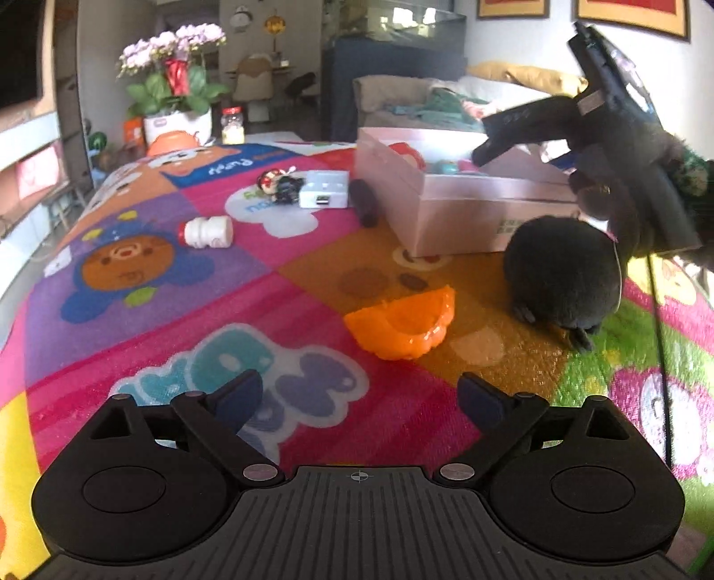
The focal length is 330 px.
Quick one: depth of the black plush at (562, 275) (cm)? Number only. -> 17.1
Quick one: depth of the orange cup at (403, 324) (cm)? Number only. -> 16.2
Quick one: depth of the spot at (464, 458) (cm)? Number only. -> 6.5
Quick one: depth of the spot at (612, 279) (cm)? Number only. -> 16.0
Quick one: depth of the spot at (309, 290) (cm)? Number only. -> 22.2
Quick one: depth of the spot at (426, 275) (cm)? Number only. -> 24.2
